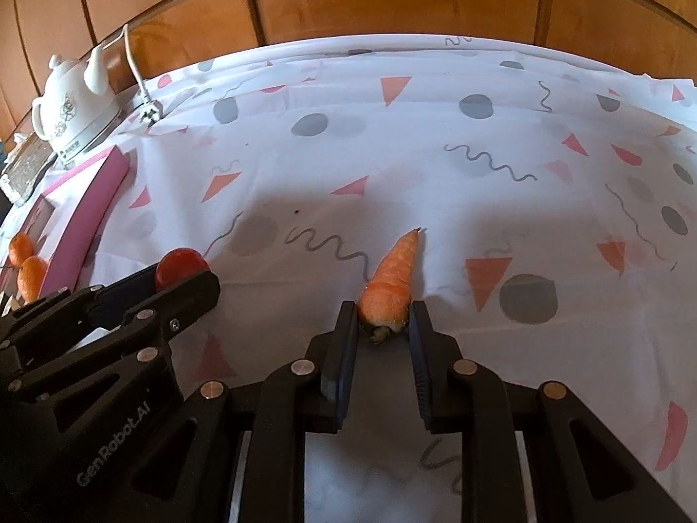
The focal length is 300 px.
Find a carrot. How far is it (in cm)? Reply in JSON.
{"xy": [384, 302], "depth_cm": 11.3}
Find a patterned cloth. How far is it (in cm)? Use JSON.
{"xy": [593, 249], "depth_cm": 14.0}
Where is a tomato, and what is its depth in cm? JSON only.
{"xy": [179, 264], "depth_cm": 11.6}
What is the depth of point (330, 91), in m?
0.237
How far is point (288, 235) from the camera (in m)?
0.159
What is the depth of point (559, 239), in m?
0.146
